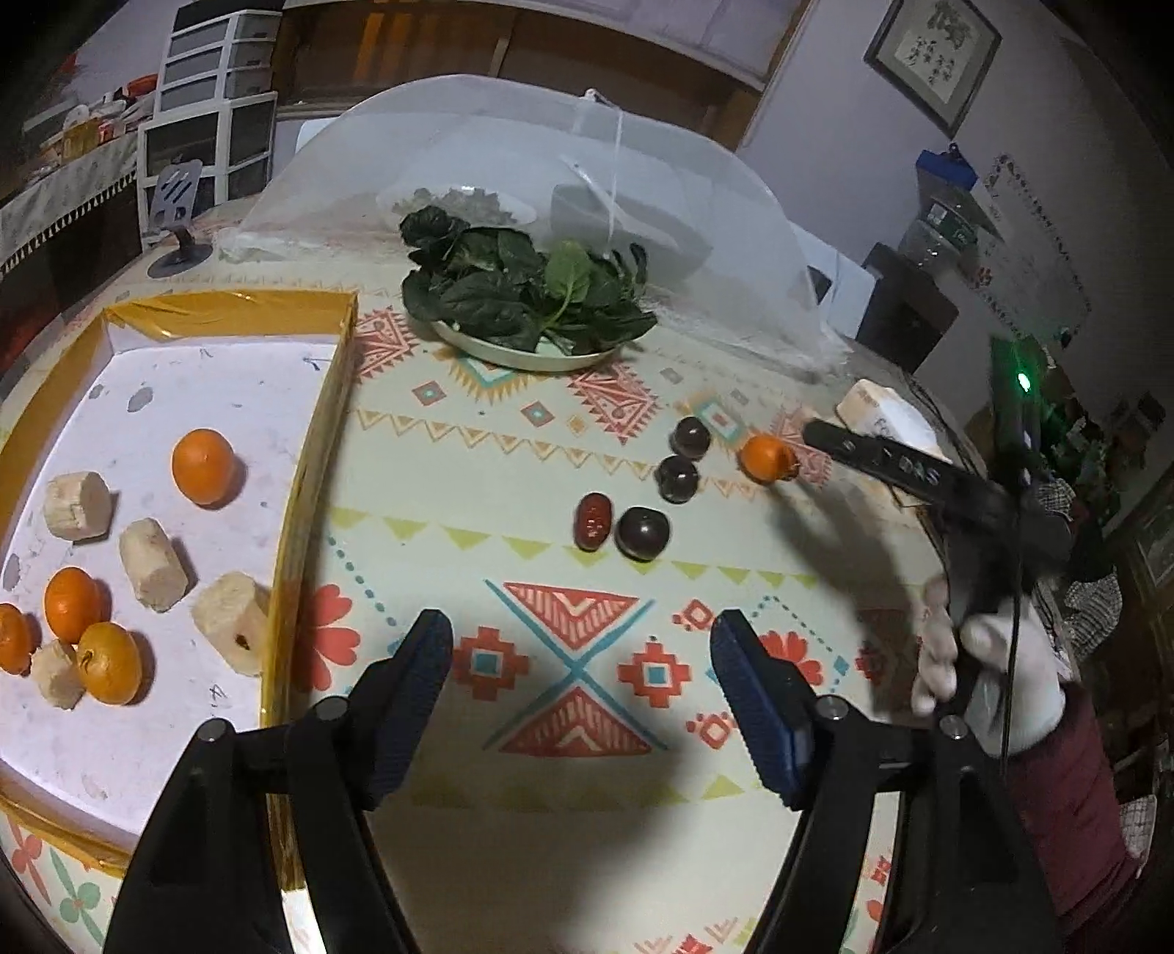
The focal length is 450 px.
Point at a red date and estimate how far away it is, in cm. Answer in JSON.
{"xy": [593, 514], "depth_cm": 22.4}
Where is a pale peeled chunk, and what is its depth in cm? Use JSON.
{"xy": [230, 617], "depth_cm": 11.8}
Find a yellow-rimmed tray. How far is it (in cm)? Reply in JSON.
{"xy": [258, 369], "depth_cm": 22.7}
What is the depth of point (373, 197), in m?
0.38
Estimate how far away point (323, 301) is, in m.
0.24
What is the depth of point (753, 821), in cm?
16.1
